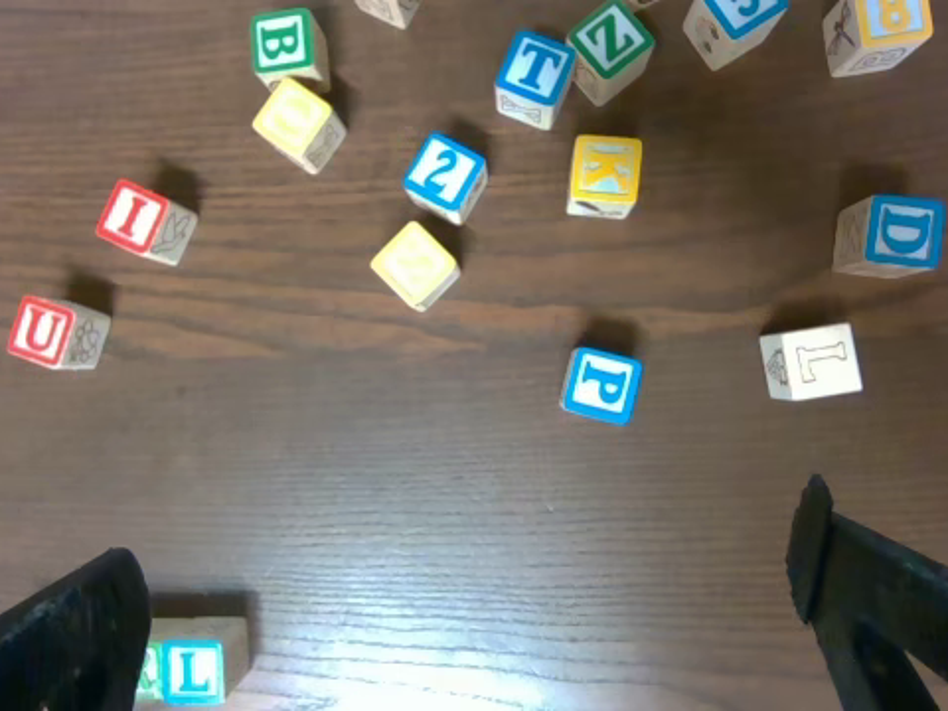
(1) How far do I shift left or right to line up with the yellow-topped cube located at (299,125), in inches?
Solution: left by 3.0 in
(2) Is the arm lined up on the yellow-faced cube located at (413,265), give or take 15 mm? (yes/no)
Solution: no
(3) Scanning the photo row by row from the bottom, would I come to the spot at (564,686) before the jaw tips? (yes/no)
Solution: yes
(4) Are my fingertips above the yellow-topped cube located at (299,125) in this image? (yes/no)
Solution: no
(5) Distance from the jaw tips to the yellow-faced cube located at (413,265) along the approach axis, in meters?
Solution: 0.219 m
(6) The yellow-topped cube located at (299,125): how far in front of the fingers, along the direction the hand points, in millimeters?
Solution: 253 mm
